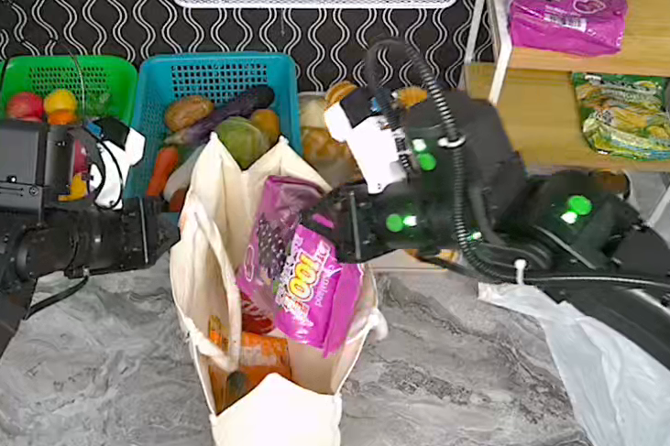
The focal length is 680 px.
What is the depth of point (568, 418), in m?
0.886
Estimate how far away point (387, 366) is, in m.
0.934
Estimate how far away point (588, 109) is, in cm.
98.0
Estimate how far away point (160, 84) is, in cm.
118.4
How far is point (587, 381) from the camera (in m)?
0.906
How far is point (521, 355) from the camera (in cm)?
94.2
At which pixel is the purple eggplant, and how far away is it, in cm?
(259, 97), 116.0 cm
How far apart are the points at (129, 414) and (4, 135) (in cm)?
49.5
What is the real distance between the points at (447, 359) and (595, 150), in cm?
35.6
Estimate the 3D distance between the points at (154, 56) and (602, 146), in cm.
73.2
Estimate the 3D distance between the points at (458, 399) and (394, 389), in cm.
8.4
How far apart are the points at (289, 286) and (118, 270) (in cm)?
16.3
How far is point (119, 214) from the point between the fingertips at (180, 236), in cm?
10.2
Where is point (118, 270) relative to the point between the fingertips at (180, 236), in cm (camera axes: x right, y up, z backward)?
-4.1, -2.4, 9.1
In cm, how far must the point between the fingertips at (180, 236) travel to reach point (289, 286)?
13.4
